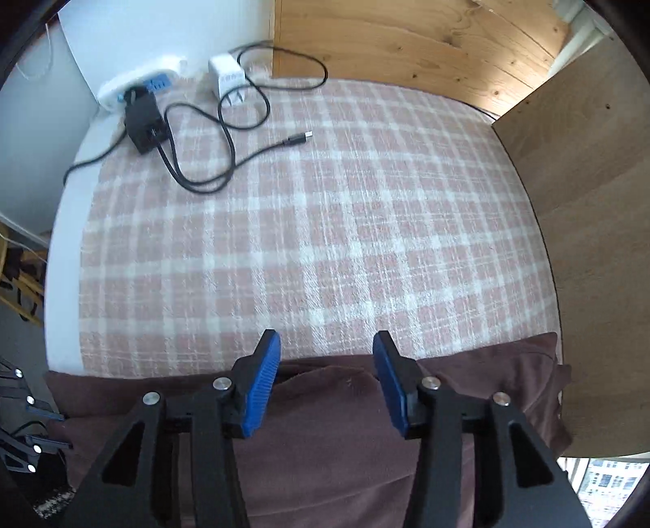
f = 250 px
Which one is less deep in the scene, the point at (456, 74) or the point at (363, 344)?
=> The point at (363, 344).
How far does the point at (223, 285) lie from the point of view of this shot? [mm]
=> Around 199 mm.
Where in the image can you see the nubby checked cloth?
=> (325, 228)
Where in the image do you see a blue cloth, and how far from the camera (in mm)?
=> I'd need a view that shows the blue cloth, and this one doesn't.
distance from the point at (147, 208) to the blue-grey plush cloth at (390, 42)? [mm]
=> I can't tell, because I don't see any blue-grey plush cloth.
